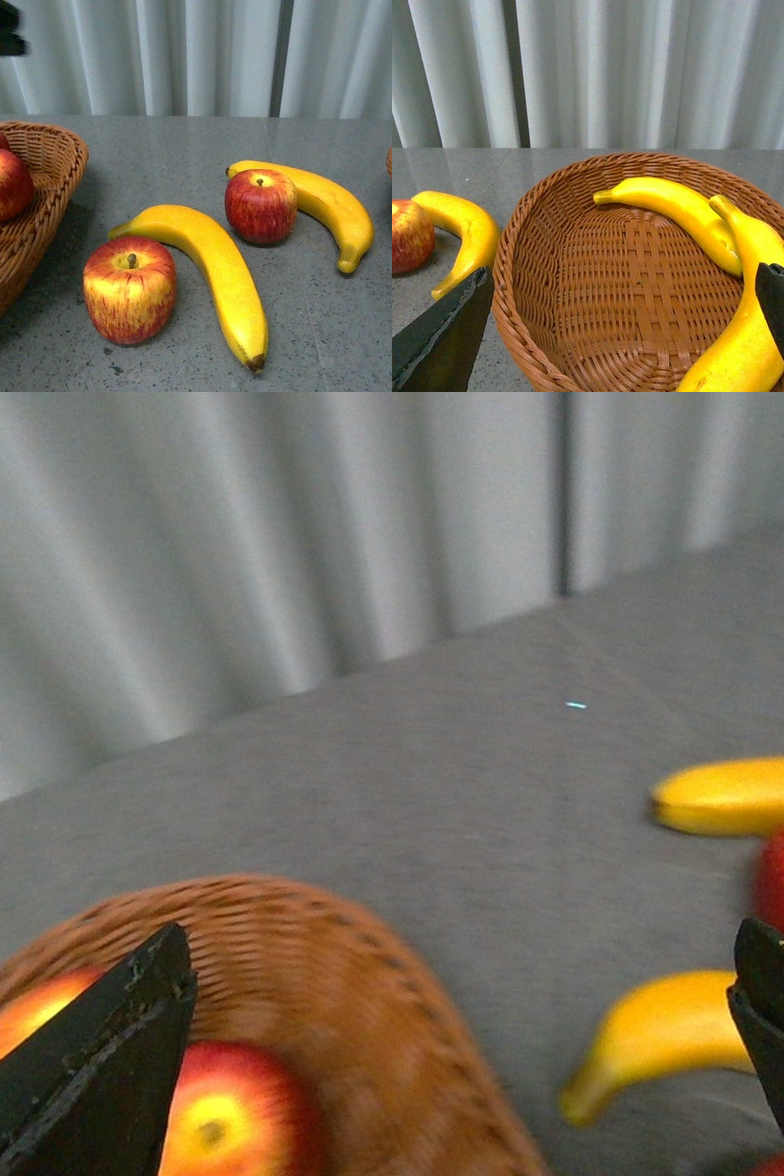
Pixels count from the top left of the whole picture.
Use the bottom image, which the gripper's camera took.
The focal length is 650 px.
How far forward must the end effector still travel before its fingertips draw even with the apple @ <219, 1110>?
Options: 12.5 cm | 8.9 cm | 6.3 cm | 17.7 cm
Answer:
6.3 cm
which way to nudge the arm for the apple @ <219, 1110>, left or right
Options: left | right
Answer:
left
